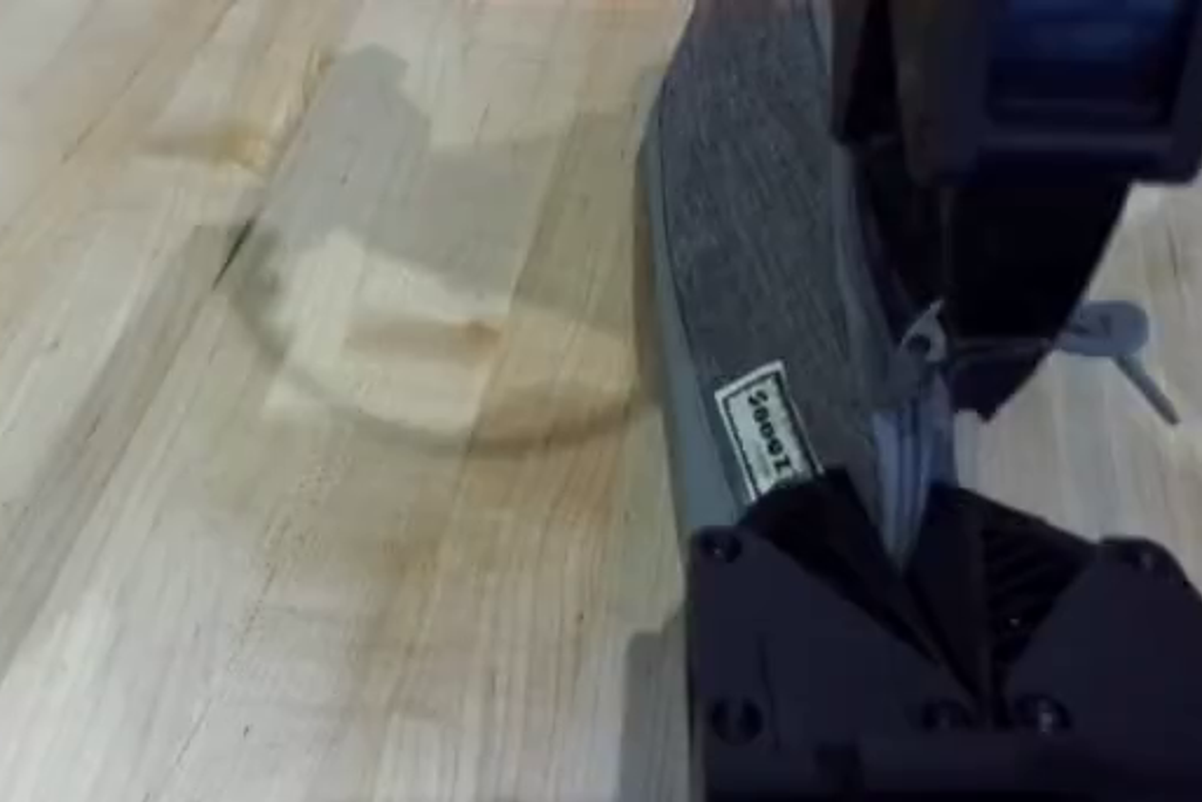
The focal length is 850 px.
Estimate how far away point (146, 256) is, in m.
0.271
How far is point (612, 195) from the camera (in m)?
0.311
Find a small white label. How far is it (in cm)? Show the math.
Position in the image: (762, 423)
Edge pixels: (732, 441), (801, 417)
Size in pixels = sqrt((801 - 732)**2 + (441 - 417)**2) = 73 px
True size ~ 1.9 cm
Depth = focal length * true size / size in pixels = 850 * 1.9 / 73 = 22.1 cm
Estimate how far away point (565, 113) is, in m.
0.329
